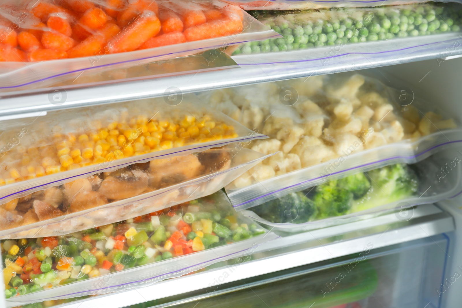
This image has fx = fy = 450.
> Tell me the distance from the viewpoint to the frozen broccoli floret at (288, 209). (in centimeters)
43 centimeters, roughly.
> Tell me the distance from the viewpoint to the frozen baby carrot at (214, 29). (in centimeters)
33 centimeters, roughly.
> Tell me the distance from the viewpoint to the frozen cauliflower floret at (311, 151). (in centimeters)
42 centimeters, roughly.
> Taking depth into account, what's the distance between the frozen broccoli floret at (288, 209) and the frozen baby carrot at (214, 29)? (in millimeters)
About 184 millimeters apart.
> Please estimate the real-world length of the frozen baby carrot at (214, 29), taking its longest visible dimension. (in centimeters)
4 centimeters or so.
